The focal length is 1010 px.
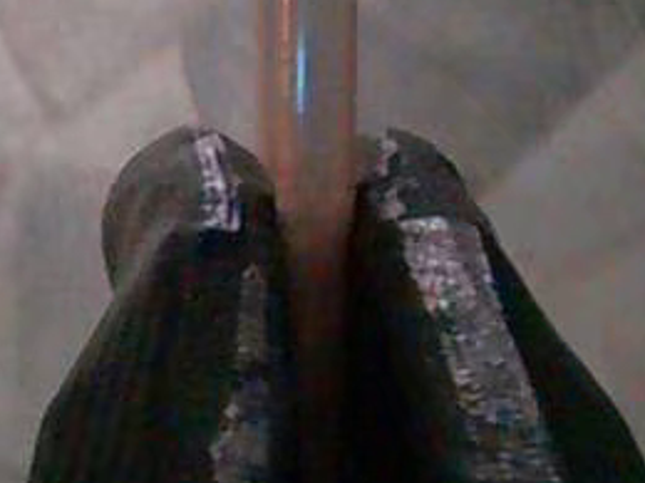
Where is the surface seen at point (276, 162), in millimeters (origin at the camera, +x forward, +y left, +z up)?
(83, 4, 7)

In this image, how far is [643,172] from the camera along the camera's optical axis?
3.033 feet

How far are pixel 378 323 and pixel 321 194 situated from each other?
14 millimetres

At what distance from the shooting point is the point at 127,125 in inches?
34.30

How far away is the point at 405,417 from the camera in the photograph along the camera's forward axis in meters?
0.066

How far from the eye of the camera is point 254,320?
0.067 metres

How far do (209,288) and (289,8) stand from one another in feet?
0.090

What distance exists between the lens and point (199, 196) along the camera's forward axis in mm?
77

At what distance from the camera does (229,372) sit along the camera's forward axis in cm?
6.3

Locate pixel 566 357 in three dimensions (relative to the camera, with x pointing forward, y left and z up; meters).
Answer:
(0.069, -0.016, -0.007)

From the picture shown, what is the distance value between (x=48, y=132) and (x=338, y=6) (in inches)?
32.00

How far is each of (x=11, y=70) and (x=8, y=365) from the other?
0.276 meters

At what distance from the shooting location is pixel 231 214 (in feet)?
0.249

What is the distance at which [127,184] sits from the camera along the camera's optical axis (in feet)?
0.306

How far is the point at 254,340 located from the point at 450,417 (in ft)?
0.042

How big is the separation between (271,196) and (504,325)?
0.87 inches

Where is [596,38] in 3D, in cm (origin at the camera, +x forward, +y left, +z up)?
(98.3, -26.2, 19.7)

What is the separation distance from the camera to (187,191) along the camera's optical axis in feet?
0.256
